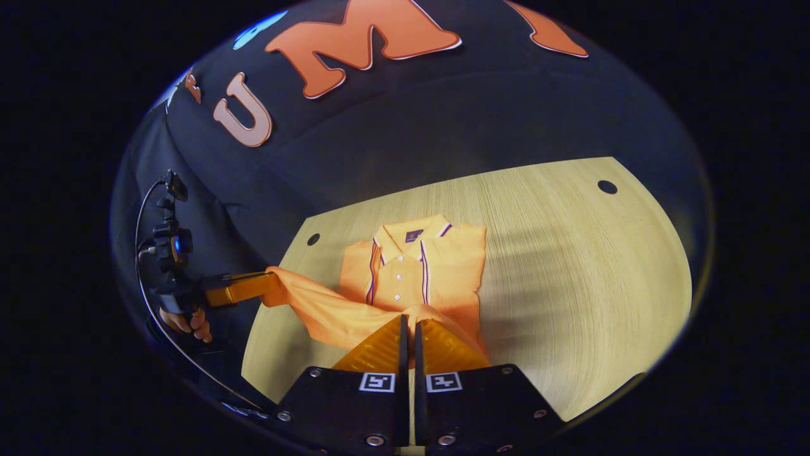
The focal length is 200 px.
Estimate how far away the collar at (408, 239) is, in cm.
43.2
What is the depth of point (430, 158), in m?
0.47
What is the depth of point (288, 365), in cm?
29.4
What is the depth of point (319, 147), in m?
0.46
